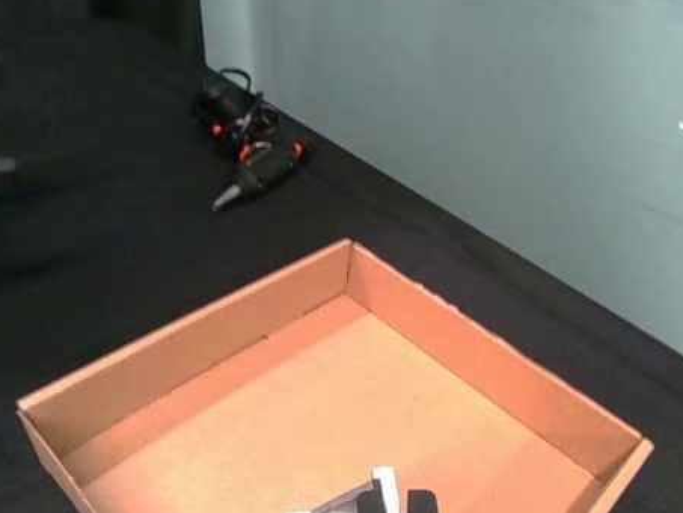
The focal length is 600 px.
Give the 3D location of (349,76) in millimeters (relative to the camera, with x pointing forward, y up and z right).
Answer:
(919, 272, 12)

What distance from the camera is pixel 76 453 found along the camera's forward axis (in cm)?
27.3

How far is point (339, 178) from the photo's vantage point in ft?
1.657

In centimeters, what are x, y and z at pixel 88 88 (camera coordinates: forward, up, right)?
(59.4, 16.4, -24.8)

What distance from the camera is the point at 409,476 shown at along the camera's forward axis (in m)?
0.282

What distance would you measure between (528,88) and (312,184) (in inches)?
13.50

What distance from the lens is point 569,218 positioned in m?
0.711

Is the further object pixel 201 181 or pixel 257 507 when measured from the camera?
pixel 201 181

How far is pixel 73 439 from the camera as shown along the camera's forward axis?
27.1 cm

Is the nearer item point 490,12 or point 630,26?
point 630,26

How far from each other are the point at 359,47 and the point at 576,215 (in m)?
0.401

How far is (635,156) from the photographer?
0.626 meters

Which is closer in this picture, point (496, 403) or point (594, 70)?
point (496, 403)

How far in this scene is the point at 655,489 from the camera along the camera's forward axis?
0.292 meters

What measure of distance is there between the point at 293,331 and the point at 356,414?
0.228 feet

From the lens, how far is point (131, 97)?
1.928ft

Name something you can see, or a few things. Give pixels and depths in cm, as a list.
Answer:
- box floor [323,417]: 30.6 cm

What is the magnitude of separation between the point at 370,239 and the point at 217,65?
2.467 ft
